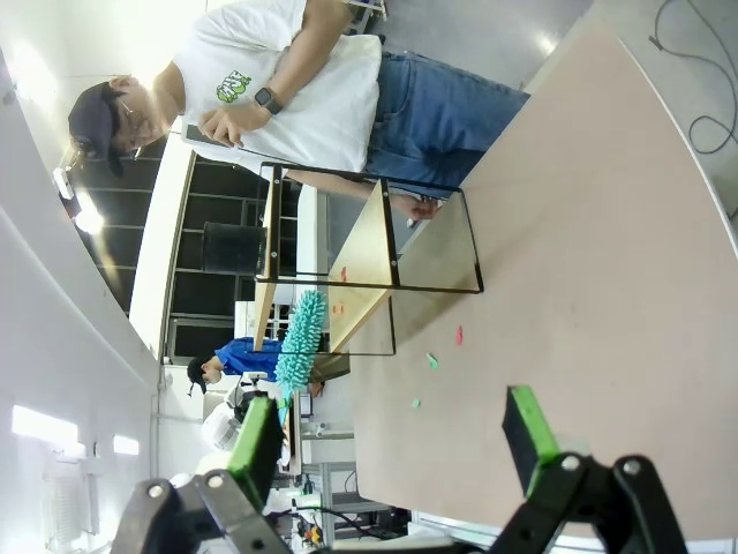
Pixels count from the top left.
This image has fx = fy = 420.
So how much further back is the point at [218, 181] than the shelf at pixel [369, 242], then?
Options: 5.1 meters | 1.5 meters | 2.8 meters | 0.8 meters

5.1 meters

Could you work out the distance between the shelf at pixel [369, 242] and the point at [148, 226]?
Options: 5.7 meters | 10.6 meters | 1.6 meters | 3.0 meters

5.7 meters

When you look at this photo, can you tell me which of the two, the point at [50, 466] or the point at [531, 130], is positioned farther away from the camera that took it?
Options: the point at [531, 130] | the point at [50, 466]

the point at [50, 466]

How far off is the point at [316, 519] from whoever took this picture?
Options: 2.1 meters | 1.0 meters | 0.5 meters

2.1 meters

Judging from the image, how far is the point at [50, 466] from the point at [570, 299]?
Options: 3.1 meters | 6.4 meters | 1.5 meters | 13.4 meters

3.1 meters

Along the viewing direction, how far away is the point at [104, 312]?
Options: 3.3 meters | 1.8 meters

3.3 meters

